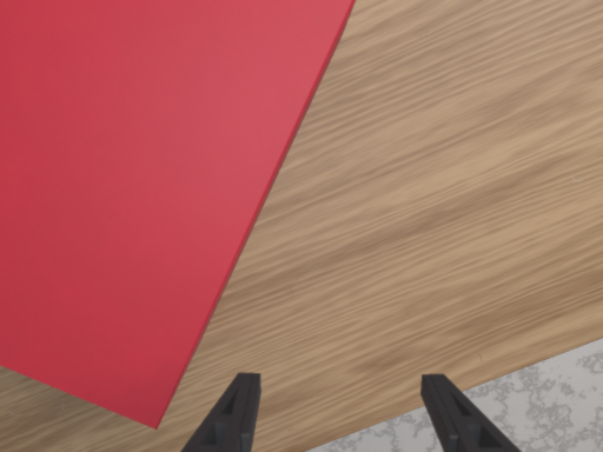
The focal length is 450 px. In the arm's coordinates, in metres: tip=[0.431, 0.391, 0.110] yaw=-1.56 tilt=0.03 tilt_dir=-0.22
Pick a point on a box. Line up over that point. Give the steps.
Box: pixel (139, 177)
Where the gripper would land: (325, 273)
Gap right in the picture: about -0.066 m
Gap up in the picture: about 0.059 m
Picture right, in the arm's axes = (cos(yaw), sin(yaw)) = (cos(-1.56), sin(-1.56)) = (0.011, -1.000)
Picture up, in the arm's axes = (-sin(yaw), cos(yaw)) = (1.000, 0.011)
Move = gap right * picture right + gap up * picture up = -0.066 * (0.011, -1.000) + 0.059 * (1.000, 0.011) = (0.058, 0.067) m
Goal = tip + move = (0.431, 0.391) + (0.058, 0.067) = (0.489, 0.458) m
Length of the move = sqrt(0.058^2 + 0.067^2) = 0.089 m
Lined up before moving (within 0.02 m)? 0.089 >= 0.02, so no
